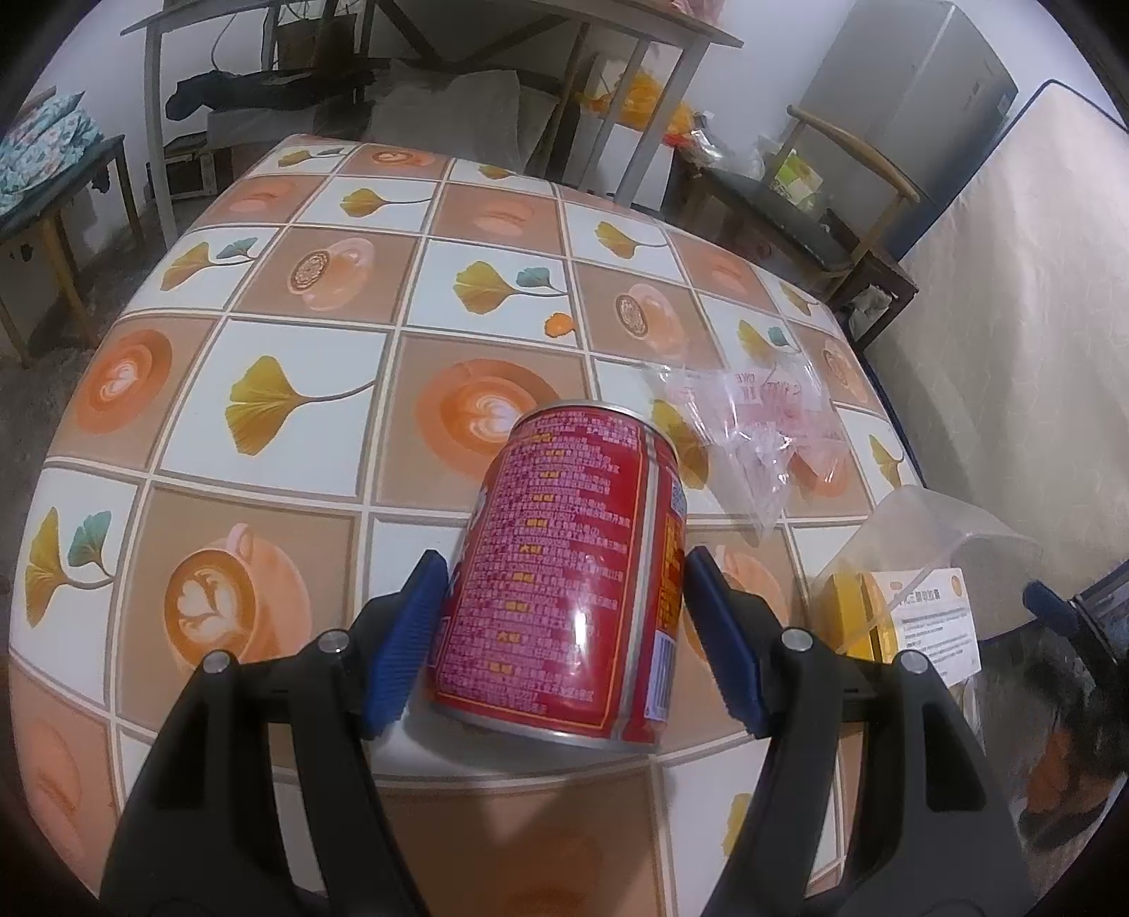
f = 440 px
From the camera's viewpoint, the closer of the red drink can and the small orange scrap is the red drink can.
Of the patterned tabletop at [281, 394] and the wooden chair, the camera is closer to the patterned tabletop.
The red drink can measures 2.1 inches across.
